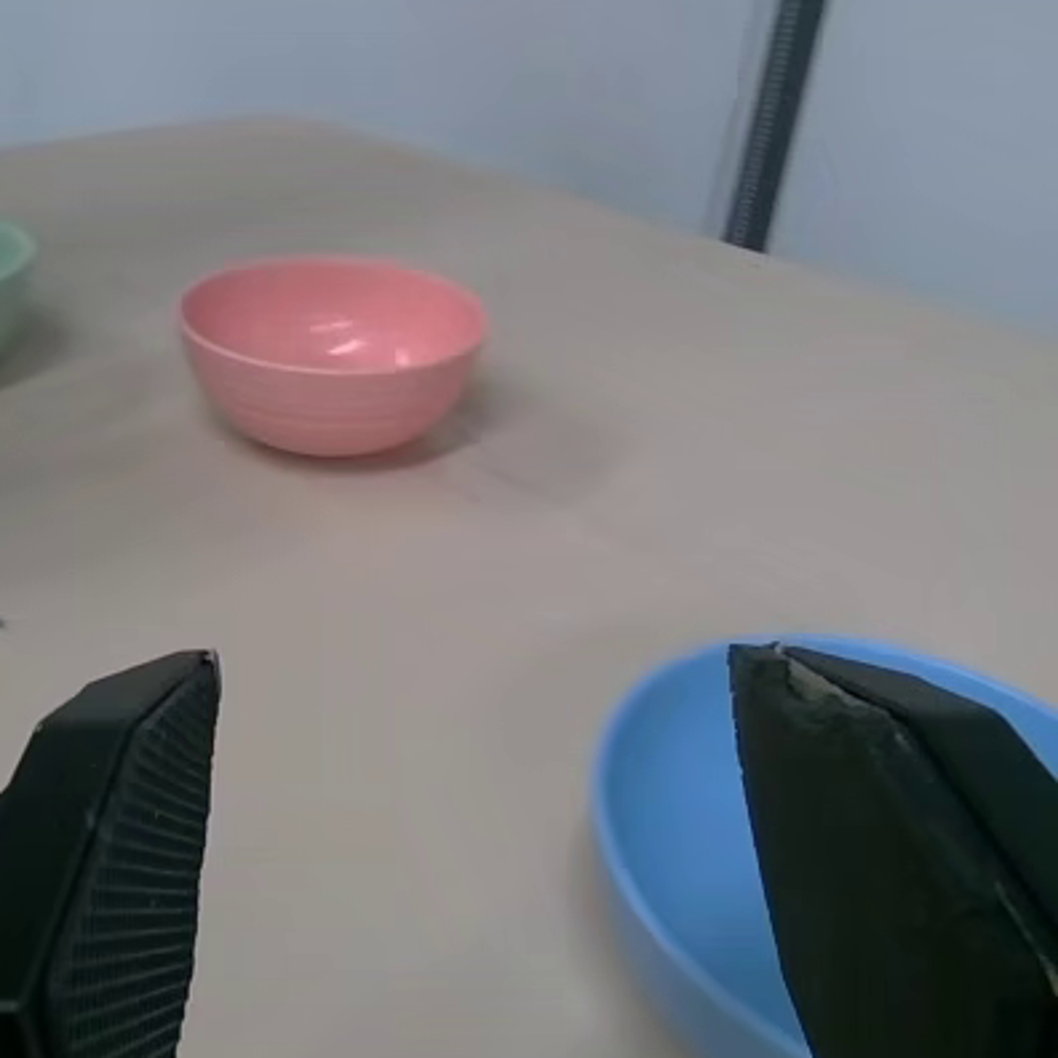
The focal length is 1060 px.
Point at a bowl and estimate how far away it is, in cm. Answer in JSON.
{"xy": [308, 335], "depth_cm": 48.5}
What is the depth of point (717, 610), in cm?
37.6
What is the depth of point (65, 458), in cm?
42.4
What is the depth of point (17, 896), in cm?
6.2
